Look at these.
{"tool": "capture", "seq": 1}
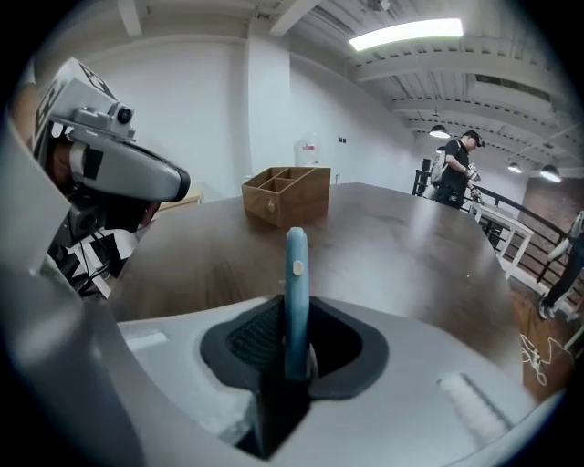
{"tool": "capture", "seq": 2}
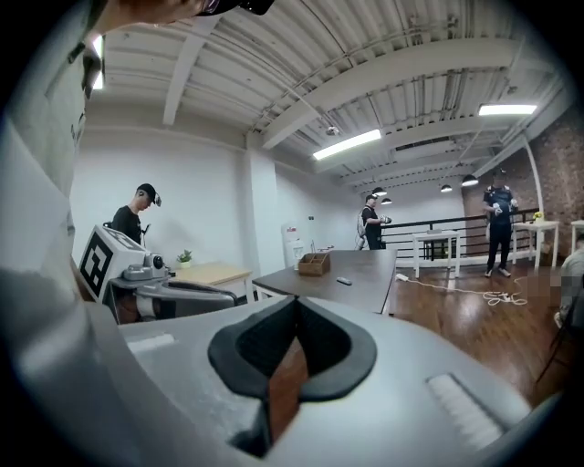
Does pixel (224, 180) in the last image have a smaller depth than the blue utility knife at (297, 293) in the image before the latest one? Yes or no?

No

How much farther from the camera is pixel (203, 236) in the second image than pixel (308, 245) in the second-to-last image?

150.9 cm

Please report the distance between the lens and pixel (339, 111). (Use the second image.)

182.7 cm

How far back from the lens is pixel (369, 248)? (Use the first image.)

20.2 cm

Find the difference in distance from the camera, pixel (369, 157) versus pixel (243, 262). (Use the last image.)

135.2 cm

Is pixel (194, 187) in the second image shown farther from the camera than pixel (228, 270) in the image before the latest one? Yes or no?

Yes

